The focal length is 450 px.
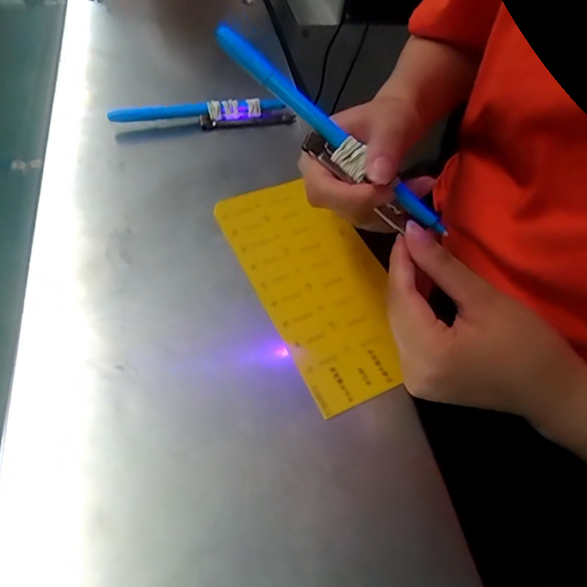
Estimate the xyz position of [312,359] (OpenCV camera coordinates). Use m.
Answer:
(0.012, 0.043, 0.289)

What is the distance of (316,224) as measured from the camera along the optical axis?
36.1 centimetres

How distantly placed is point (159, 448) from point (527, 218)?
28.6 cm

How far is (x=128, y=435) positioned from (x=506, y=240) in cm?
29.7

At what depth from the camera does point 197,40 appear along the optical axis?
1.852 ft

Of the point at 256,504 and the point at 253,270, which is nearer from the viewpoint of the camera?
the point at 256,504

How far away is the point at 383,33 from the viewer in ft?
2.181

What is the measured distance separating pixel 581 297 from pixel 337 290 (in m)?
0.156

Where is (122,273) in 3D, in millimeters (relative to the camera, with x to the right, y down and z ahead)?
(-118, -14, 309)

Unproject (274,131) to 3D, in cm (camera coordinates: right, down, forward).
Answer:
(-1.8, -15.3, 41.9)

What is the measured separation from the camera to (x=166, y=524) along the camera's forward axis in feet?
0.756

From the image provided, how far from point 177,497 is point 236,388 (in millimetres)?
70

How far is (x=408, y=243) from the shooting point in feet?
0.802

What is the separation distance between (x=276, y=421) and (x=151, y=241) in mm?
160

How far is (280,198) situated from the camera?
1.213 ft

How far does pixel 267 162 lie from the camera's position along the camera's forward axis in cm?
40.3

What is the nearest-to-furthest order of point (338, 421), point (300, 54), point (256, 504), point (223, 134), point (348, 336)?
1. point (256, 504)
2. point (338, 421)
3. point (348, 336)
4. point (223, 134)
5. point (300, 54)

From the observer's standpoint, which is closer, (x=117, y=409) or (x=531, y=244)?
(x=117, y=409)

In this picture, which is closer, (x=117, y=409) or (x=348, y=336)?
(x=117, y=409)

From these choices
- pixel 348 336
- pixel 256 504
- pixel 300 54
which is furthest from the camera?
pixel 300 54

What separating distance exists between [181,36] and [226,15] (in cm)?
6.5

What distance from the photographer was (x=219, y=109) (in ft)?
1.337

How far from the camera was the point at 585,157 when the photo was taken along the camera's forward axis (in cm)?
25.5
